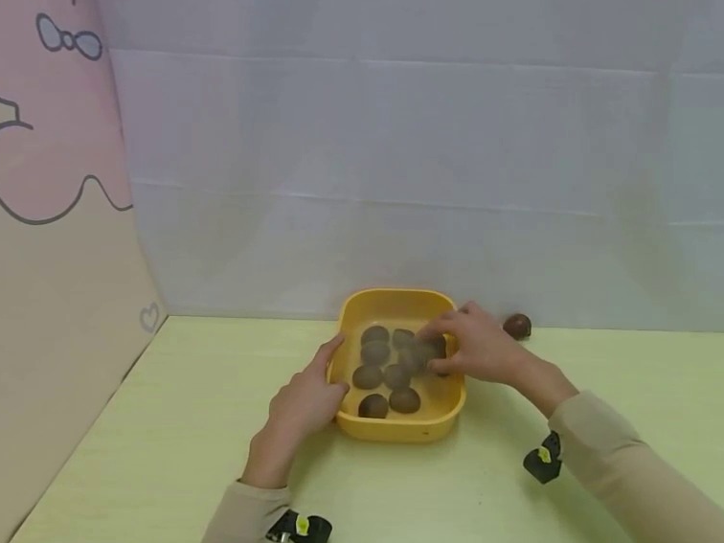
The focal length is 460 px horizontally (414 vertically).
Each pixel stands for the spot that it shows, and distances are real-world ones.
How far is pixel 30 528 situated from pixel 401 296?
19.39 inches

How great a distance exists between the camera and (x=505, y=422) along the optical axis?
21.11 inches

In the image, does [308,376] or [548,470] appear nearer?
[548,470]

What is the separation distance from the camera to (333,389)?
1.670ft

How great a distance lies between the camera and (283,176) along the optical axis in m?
0.60

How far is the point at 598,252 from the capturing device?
60.4 cm

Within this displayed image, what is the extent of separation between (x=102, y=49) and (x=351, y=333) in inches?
20.21

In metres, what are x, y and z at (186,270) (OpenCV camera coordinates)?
(-0.259, -0.002, 0.687)

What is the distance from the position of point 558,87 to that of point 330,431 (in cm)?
52.0

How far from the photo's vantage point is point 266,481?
0.42 m

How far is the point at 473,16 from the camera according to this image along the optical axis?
473 mm

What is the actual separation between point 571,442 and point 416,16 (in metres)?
0.49

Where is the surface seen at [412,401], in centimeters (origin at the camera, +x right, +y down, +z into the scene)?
(6.4, 18.0, 57.8)

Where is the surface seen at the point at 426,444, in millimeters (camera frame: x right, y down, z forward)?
(75, 221, 536)

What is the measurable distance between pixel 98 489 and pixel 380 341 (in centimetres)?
36.1

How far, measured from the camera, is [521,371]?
455mm

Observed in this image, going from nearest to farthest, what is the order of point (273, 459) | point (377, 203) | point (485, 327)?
1. point (273, 459)
2. point (485, 327)
3. point (377, 203)

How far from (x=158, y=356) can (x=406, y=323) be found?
1.319ft

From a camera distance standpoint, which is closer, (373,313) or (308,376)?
(308,376)

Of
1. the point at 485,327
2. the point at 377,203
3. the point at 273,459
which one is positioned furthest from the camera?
the point at 377,203

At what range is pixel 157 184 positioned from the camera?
634 mm

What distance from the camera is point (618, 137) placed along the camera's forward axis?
0.53 metres
